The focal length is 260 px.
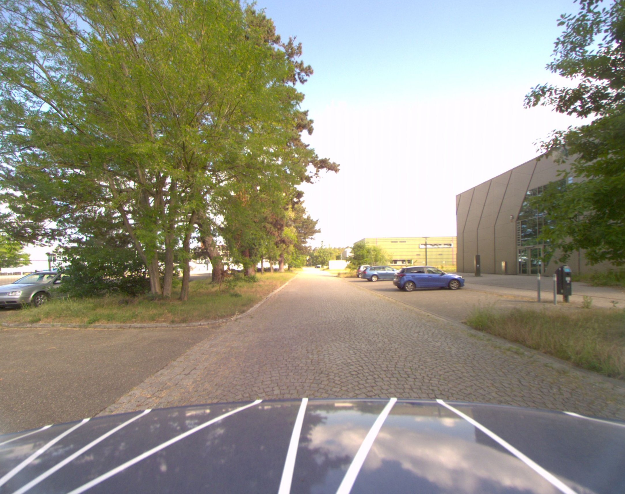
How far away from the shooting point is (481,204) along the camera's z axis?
1175 inches

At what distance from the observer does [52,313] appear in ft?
24.3

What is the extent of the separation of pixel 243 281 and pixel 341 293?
23.6 feet

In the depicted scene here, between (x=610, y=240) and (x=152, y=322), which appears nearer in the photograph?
(x=610, y=240)

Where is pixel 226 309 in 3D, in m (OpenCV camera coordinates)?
(-3.09, 2.23, 9.11)

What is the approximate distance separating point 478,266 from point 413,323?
2109 cm

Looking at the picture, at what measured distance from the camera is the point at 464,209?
32933 millimetres

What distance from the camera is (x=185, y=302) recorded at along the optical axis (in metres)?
10.2

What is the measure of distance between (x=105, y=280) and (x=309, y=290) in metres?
11.2

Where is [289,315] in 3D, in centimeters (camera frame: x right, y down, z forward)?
(-82, 240, 894)

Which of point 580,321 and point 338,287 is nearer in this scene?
point 580,321

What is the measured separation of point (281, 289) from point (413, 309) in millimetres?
10055

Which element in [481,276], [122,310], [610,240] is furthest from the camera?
[481,276]

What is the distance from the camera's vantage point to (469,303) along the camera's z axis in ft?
36.6

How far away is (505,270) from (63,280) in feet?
103

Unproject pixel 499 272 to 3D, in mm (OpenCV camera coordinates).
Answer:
(18730, 2611, 26641)

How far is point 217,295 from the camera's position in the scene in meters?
11.7

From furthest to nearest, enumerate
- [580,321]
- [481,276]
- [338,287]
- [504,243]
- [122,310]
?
[504,243]
[481,276]
[338,287]
[122,310]
[580,321]

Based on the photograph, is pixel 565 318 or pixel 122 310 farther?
pixel 122 310

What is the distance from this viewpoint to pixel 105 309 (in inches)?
331

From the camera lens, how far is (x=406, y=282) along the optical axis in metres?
15.4

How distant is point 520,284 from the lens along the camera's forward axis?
1683 centimetres

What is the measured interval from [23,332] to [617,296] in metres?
20.9
